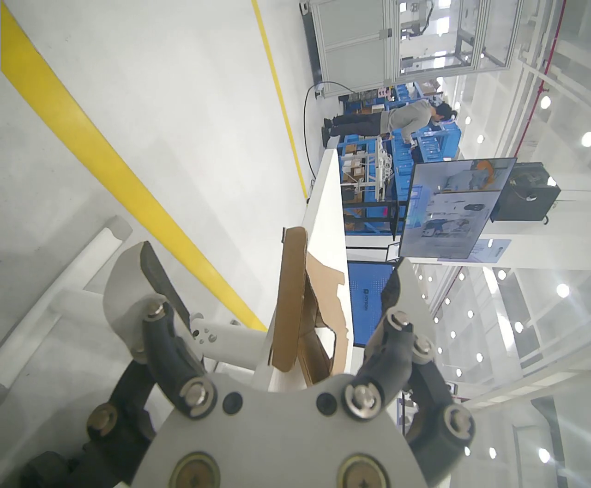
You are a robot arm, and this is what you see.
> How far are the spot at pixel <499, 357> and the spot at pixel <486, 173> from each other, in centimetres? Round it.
455 cm
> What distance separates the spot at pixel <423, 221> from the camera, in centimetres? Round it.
246 cm
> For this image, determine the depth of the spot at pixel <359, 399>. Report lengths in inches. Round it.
2 in
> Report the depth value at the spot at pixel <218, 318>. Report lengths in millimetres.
1029 mm
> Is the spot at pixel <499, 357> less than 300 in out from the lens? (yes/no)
Yes
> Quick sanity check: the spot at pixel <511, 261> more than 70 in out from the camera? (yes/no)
Yes
